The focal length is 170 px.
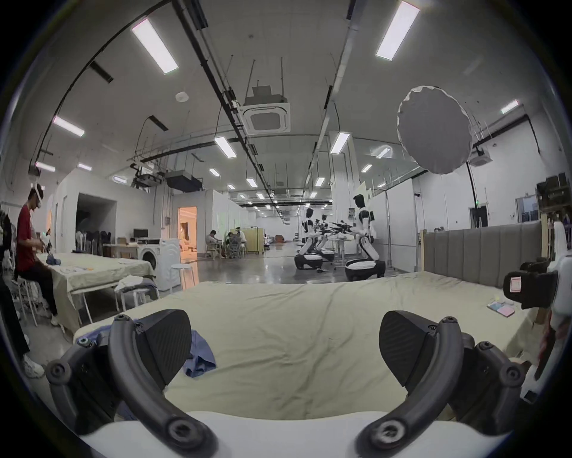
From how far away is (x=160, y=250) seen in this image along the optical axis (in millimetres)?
2153

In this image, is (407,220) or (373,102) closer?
(407,220)

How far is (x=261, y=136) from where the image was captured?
270.16 inches

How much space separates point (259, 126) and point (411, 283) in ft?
12.861

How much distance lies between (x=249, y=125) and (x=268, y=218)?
5765mm

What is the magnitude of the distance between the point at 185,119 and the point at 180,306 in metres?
6.922

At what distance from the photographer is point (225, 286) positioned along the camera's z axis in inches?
47.63

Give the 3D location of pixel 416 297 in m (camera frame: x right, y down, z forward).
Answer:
(0.711, 0.370, 0.699)

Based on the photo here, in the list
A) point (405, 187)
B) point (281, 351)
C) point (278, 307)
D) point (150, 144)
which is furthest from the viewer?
point (150, 144)

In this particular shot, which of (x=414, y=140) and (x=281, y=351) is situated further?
(x=414, y=140)

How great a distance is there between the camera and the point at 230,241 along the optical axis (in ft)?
22.138

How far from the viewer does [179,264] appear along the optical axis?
2247mm

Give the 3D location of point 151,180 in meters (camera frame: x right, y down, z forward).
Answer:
(-5.843, -2.129, 5.599)

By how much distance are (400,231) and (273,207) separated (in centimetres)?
667.4

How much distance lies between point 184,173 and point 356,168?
7129mm

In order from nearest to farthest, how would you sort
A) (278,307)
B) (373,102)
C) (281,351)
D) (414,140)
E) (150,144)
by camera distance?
(281,351), (278,307), (414,140), (373,102), (150,144)

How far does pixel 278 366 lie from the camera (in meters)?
0.360

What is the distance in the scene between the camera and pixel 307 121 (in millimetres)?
5778

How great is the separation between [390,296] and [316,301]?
0.433 meters

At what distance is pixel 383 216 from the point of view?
144.16 inches

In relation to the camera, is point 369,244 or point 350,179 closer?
point 369,244

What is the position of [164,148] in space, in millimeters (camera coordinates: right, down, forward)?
(-5759, -3849, 6002)

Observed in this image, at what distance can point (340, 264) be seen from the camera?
15.532 ft
